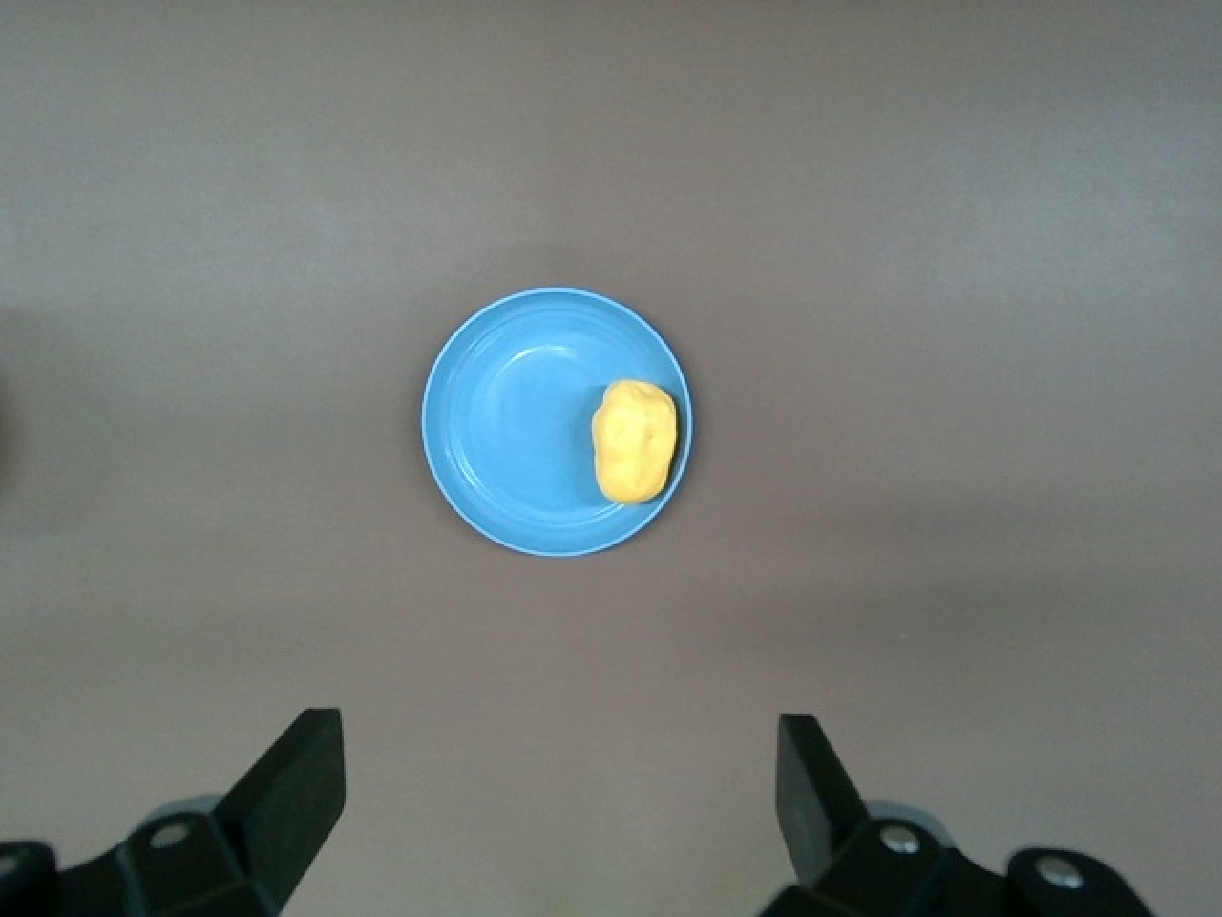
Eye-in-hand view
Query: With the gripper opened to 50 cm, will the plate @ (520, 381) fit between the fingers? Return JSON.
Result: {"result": true}
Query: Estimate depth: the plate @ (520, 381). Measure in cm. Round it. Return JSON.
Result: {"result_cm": 56}
